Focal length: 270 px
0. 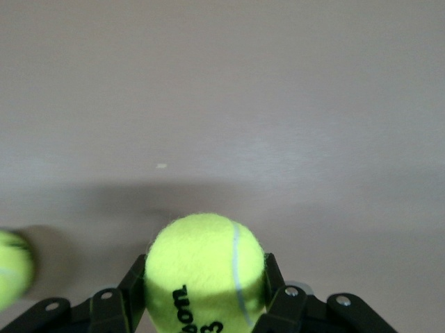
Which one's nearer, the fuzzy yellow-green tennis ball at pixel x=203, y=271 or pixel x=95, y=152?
The fuzzy yellow-green tennis ball at pixel x=203, y=271
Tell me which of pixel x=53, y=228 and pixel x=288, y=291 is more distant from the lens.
Pixel x=53, y=228
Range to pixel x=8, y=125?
24.5 cm
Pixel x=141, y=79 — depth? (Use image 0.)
24.8 cm
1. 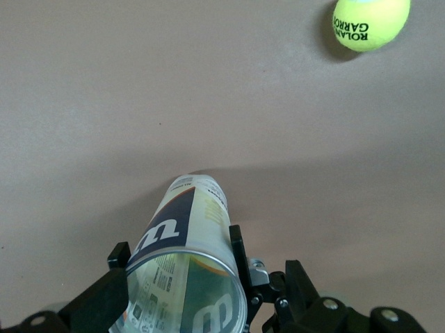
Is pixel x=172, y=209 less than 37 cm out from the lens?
Yes
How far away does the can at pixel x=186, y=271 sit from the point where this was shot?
20.3 cm
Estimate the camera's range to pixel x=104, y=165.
33.7 cm
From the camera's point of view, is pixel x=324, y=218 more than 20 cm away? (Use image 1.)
Yes
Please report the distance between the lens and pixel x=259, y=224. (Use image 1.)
35.5 cm
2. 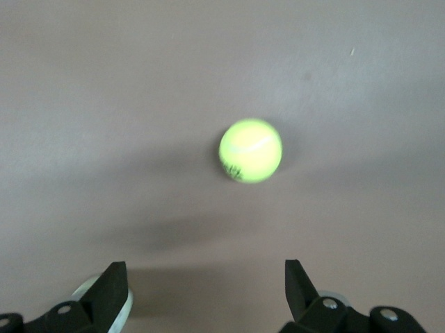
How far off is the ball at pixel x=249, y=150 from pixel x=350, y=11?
20.0 cm
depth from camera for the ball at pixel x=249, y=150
27.2 cm
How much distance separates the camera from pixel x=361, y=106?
31.8 cm
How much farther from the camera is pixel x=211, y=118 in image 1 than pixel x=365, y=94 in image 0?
7.4 cm
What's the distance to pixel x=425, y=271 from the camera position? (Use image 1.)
37.1 cm
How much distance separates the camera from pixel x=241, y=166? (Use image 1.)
33.8 cm
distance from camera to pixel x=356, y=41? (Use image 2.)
30.6 cm
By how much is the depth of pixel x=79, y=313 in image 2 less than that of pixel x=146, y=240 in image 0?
14.3 cm
